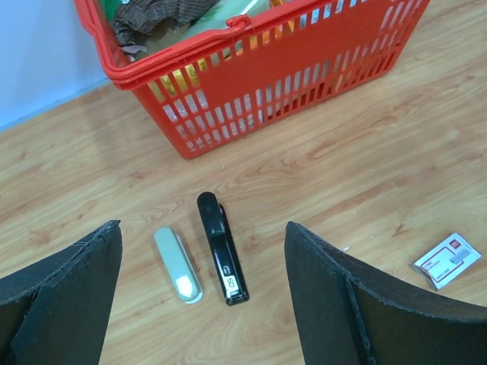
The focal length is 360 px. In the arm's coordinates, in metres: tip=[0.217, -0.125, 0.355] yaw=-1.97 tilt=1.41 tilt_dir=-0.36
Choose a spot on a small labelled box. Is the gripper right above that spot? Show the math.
Small labelled box: pixel (453, 255)
Going straight down, the gripper lands at: (262, 332)
Error right in the image ~ 0.240 m
Error up in the image ~ 0.082 m
Image right, in the arm's axes = (cos(yaw), sin(yaw)) = (cos(-1.97), sin(-1.97)) = (-0.389, -0.921)
Image up, in the arm's axes = (-sin(yaw), cos(yaw)) = (0.921, -0.389)
Move = error right * image right + error up * image up = 0.240 * (-0.389, -0.921) + 0.082 * (0.921, -0.389) = (-0.018, -0.253) m
Target = tip + move = (0.217, -0.125) + (-0.018, -0.253) = (0.199, -0.378) m
Distance to move = sqrt((-0.018)**2 + (-0.253)**2) = 0.254 m
Lined up (within 0.02 m)? 0.254 >= 0.02, so no
